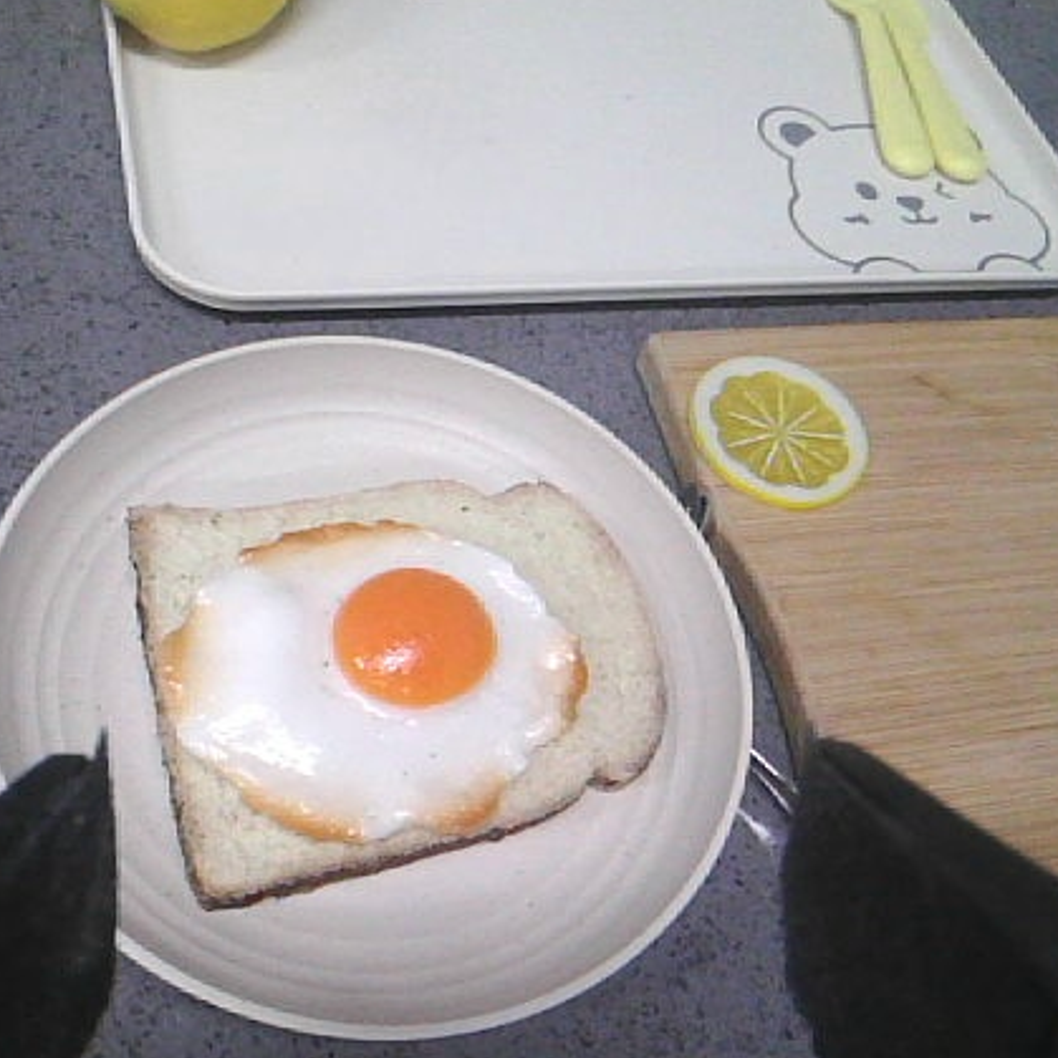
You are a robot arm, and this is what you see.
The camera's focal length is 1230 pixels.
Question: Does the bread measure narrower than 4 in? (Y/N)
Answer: N

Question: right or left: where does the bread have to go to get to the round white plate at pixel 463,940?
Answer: right

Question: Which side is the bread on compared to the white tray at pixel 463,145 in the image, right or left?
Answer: left

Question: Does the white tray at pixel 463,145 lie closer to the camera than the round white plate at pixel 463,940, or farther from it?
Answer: farther

